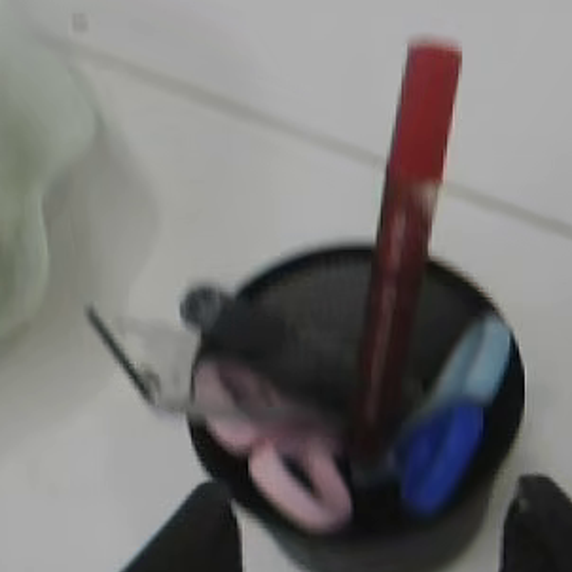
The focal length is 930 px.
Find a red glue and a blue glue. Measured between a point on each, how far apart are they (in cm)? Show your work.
Red glue: at (400, 252), depth: about 19.3 cm
Blue glue: at (442, 430), depth: about 20.7 cm
Offset across the image: about 4.0 cm
Depth offset = 20.7 - 19.3 = 1.4 cm
Distance = sqrt(offset across the image^2 + depth offset^2) = sqrt(4.0^2 + 1.4^2) = 4.2 cm
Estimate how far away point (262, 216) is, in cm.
37.3
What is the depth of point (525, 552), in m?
0.104
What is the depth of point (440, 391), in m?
0.219
